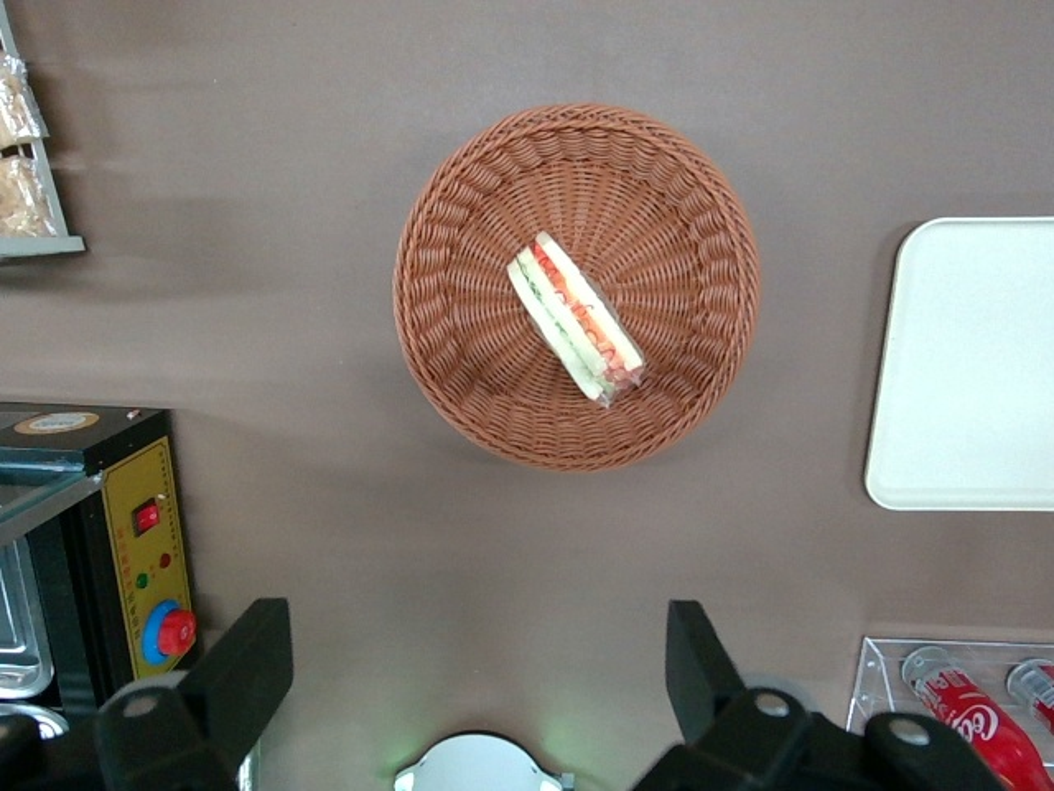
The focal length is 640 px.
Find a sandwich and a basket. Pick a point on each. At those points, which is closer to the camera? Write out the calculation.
Sandwich: at (575, 318), depth ~ 48.0 cm
Basket: at (437, 280), depth ~ 54.3 cm
Depths: 48.0 < 54.3
Answer: sandwich
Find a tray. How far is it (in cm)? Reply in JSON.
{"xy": [972, 365], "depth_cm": 56.7}
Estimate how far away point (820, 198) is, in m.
0.533
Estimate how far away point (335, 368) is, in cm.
59.3
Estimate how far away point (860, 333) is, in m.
0.564
